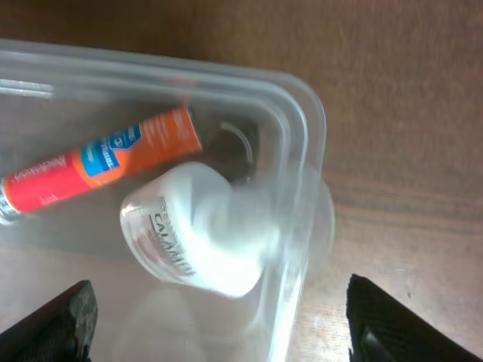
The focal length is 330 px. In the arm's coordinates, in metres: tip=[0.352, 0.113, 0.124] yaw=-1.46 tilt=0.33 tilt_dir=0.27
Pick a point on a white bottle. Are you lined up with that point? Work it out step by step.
White bottle: at (201, 229)
Going straight down, the gripper lands at: (216, 234)
Error right in the picture ≈ -0.008 m
Error up in the picture ≈ 0.003 m
Picture right, in the arm's axes = (cos(yaw), sin(yaw)) = (cos(-1.46), sin(-1.46)) = (0.111, -0.994)
Picture up, in the arm's axes = (-sin(yaw), cos(yaw)) = (0.994, 0.111)
Move = error right × picture right + error up × picture up = -0.008 × (0.111, -0.994) + 0.003 × (0.994, 0.111) = (0.002, 0.008) m
New position = tip + move = (0.352, 0.113) + (0.002, 0.008) = (0.354, 0.121) m
Length of the move = √(0.002² + 0.008²) = 0.008 m
Lined up (within 0.02 m)? 0.008 < 0.02, so yes
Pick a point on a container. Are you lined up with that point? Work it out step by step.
Container: at (0, 102)
Going straight down, the gripper lands at: (216, 234)
Error right in the picture ≈ -0.157 m
Error up in the picture ≈ 0.076 m
Picture right, in the arm's axes = (cos(yaw), sin(yaw)) = (cos(-1.46), sin(-1.46)) = (0.111, -0.994)
Picture up, in the arm's axes = (-sin(yaw), cos(yaw)) = (0.994, 0.111)
Move = error right × picture right + error up × picture up = -0.157 × (0.111, -0.994) + 0.076 × (0.994, 0.111) = (0.058, 0.164) m
New position = tip + move = (0.352, 0.113) + (0.058, 0.164) = (0.410, 0.277) m
Length of the move = √(0.058² + 0.164²) = 0.174 m
Lined up (within 0.02 m)? 0.174 ≥ 0.02, so no
